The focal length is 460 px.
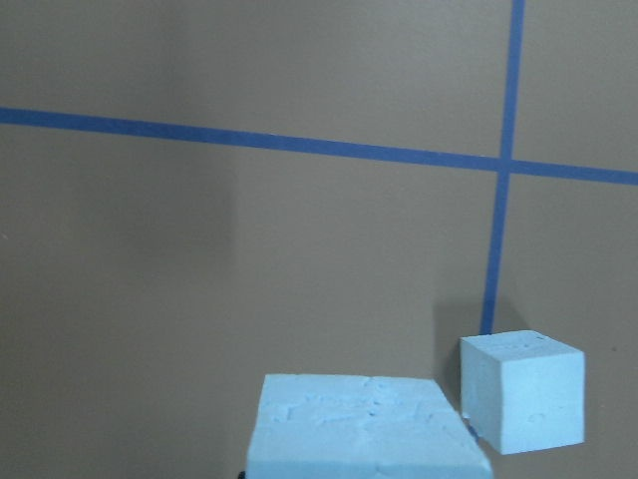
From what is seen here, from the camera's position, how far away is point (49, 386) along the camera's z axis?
0.979 ft

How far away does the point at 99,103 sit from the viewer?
29.4 cm

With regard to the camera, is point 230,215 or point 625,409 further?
point 625,409

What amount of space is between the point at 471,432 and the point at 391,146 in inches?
8.69

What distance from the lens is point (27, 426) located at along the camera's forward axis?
0.298 meters

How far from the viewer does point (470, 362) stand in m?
0.322

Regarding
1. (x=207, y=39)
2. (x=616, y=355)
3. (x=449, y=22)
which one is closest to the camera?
(x=207, y=39)

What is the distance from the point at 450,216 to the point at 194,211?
0.180m

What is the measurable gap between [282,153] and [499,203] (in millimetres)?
164

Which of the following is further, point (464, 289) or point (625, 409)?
point (625, 409)

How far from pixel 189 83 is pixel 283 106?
6.2cm

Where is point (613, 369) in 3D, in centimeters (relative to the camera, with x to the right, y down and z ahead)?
(23.4, 10.2, 36.6)

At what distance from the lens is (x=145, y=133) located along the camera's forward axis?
29.9cm

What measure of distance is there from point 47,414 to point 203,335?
0.364 ft

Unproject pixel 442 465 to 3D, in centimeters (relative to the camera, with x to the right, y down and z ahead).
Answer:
(3.0, 5.4, 11.1)

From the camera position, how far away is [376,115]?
323mm

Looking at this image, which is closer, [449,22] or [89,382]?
[89,382]

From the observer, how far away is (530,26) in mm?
338

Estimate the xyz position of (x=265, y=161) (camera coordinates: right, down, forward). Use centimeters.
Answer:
(-3.6, -5.4, 31.2)

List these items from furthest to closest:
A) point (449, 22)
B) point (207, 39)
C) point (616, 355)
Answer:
point (616, 355)
point (449, 22)
point (207, 39)

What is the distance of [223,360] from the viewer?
31.6cm

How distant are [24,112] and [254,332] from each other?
0.664 ft

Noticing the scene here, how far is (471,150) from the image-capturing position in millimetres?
336
